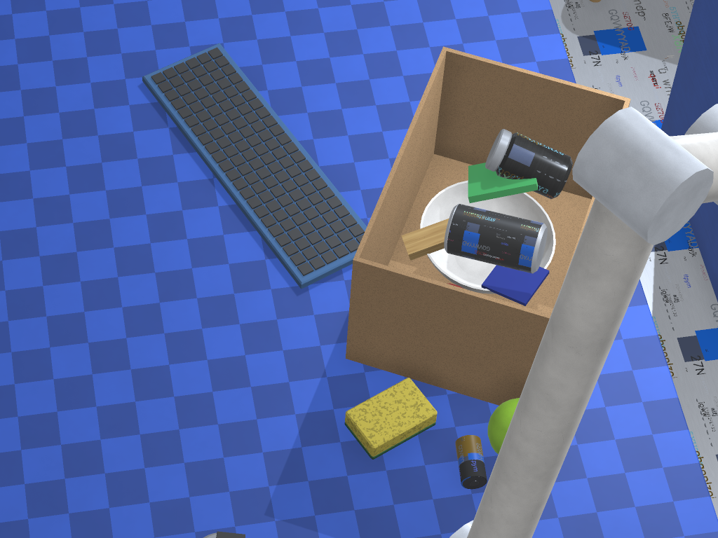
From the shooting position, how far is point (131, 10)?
3029 mm

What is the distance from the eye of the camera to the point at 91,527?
251.1cm

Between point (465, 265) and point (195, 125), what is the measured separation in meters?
0.450

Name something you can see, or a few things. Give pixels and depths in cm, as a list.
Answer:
- jar (529, 162): 269.7 cm
- can (496, 238): 258.2 cm

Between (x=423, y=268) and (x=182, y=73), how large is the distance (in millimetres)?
476

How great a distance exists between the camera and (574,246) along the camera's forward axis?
2803 millimetres

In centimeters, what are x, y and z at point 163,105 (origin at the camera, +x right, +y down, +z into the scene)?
(-28.0, -23.5, 290.8)

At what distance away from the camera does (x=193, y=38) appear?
9.848 ft

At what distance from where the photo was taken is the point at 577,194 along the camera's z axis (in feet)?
9.367

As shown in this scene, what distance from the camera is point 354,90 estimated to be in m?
2.957

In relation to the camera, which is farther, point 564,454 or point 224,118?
point 224,118

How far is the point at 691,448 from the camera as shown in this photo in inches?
103.18

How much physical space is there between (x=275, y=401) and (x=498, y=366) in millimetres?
294

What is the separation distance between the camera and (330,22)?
3034 mm

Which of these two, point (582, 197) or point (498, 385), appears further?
point (582, 197)

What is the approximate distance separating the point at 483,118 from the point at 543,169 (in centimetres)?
14.4

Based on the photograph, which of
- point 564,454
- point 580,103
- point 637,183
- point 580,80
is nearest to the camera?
point 637,183

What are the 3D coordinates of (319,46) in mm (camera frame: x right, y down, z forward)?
(-59, -330, 3004)
